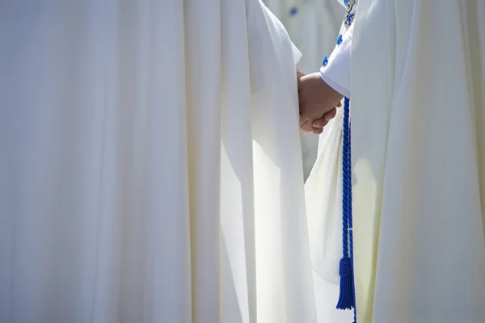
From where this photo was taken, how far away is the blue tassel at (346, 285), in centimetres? 126.9
